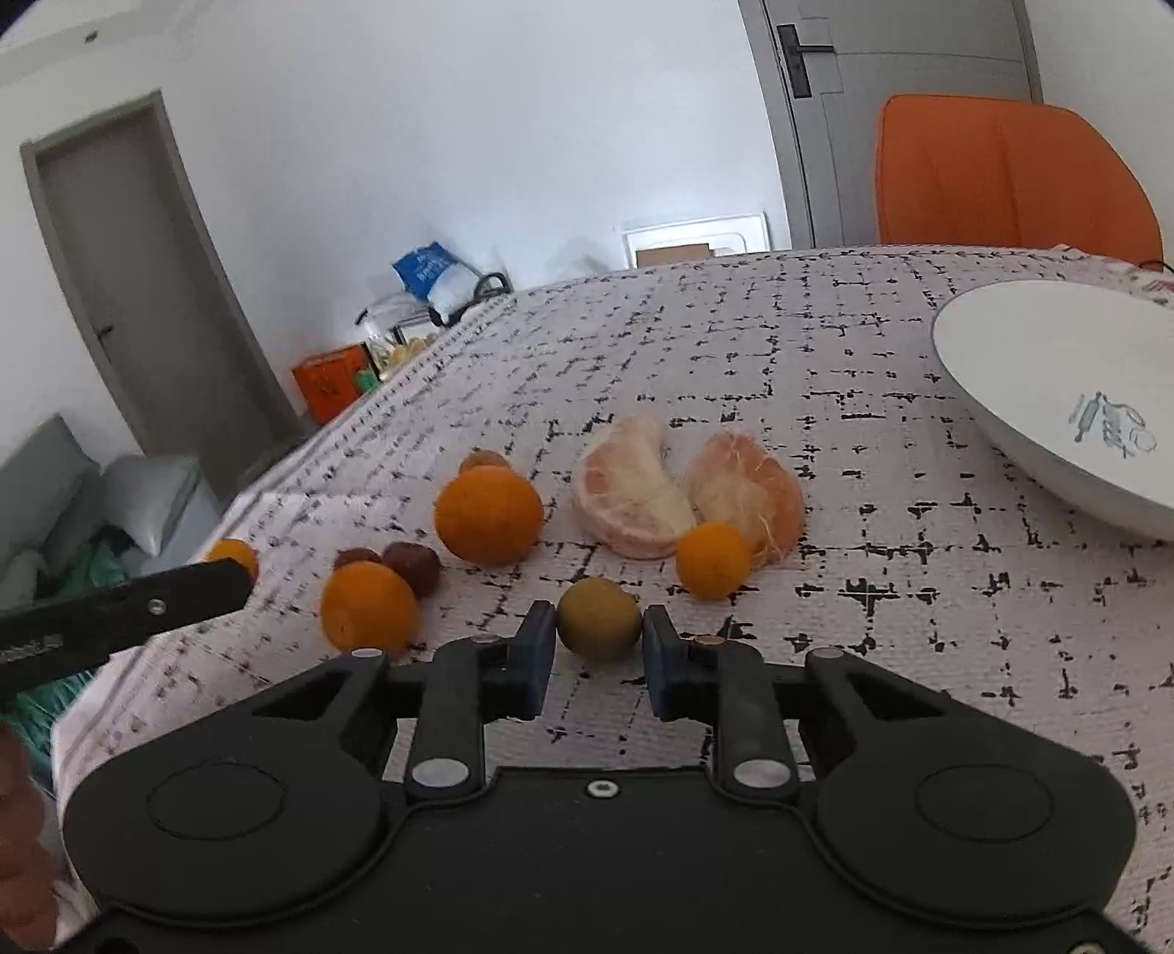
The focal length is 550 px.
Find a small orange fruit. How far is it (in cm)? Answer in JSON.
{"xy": [712, 560], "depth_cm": 17.0}
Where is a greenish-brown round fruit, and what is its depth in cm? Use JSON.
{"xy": [599, 616], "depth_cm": 13.7}
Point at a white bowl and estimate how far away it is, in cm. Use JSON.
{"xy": [1028, 367], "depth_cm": 20.8}
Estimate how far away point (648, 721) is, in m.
0.147
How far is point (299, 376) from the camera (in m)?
2.320
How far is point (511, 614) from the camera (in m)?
0.197
